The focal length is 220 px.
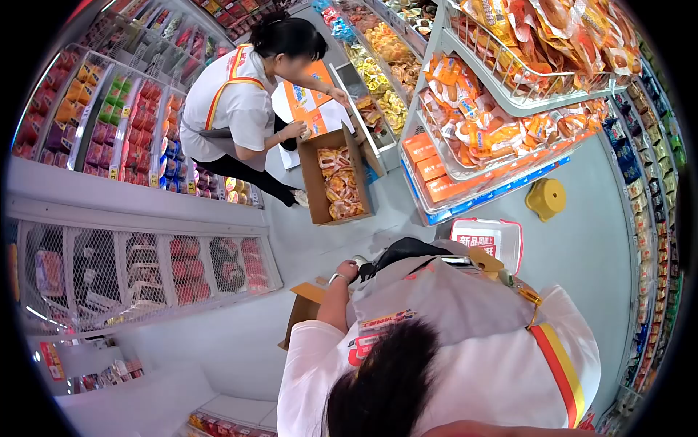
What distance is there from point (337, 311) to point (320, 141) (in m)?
1.27

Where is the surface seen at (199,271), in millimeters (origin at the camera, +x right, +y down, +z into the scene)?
(-752, 261, 915)

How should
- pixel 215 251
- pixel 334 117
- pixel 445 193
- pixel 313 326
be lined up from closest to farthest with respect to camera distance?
1. pixel 313 326
2. pixel 445 193
3. pixel 215 251
4. pixel 334 117

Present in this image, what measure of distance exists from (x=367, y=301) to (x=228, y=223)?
1.23 meters

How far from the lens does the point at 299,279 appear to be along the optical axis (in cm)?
157.4

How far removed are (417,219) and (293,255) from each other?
0.91 meters

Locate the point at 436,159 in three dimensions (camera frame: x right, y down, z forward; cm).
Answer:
(30.8, -21.3, 73.7)

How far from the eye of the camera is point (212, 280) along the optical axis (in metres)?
0.98

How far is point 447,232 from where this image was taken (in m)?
1.36

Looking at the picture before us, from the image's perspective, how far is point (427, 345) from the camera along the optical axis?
196 millimetres

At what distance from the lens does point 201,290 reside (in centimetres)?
88.2

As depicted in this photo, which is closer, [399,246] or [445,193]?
[399,246]

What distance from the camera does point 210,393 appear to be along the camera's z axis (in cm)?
187.9

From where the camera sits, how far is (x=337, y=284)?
616mm

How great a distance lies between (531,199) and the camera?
1164 mm

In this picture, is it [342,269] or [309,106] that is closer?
[342,269]

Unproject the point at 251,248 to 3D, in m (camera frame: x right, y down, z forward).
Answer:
(-0.692, 0.206, 1.454)

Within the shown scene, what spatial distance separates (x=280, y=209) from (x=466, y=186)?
1323 mm

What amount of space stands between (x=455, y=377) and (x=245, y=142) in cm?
86.7

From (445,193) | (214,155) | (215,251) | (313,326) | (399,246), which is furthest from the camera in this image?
(215,251)

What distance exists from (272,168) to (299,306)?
98.1 cm

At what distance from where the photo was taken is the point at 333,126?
154.9cm
